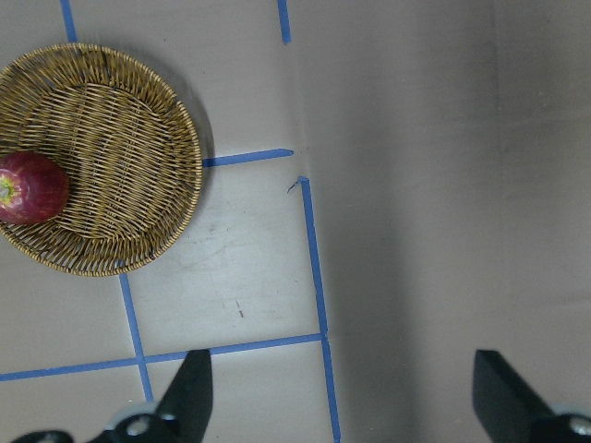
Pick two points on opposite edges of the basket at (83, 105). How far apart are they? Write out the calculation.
Actual size ≈ 24.8 cm
Edge pixels: (101, 46), (101, 275)
Size in the image = 275 − 46 = 229 px
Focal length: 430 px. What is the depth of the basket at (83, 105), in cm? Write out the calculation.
Depth = focal length × actual size / size in the image = 430 × 24.8 / 229 = 46.6 cm
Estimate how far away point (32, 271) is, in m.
0.522
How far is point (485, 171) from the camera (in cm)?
51.4
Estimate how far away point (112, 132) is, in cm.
49.0
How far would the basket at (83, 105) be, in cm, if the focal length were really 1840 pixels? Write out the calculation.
Depth = focal length × actual size / size in the image = 1840 × 24.8 / 229 = 199.3 cm
